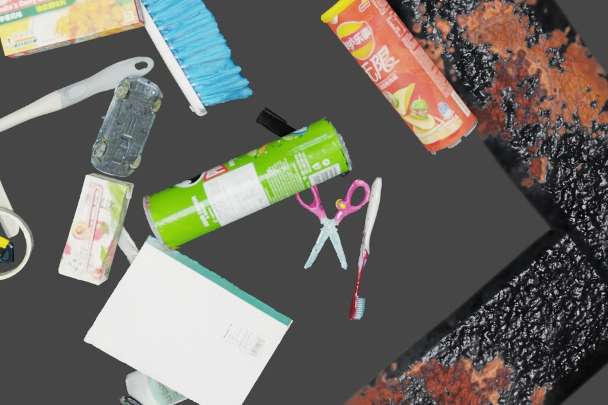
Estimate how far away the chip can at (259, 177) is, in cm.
68.5
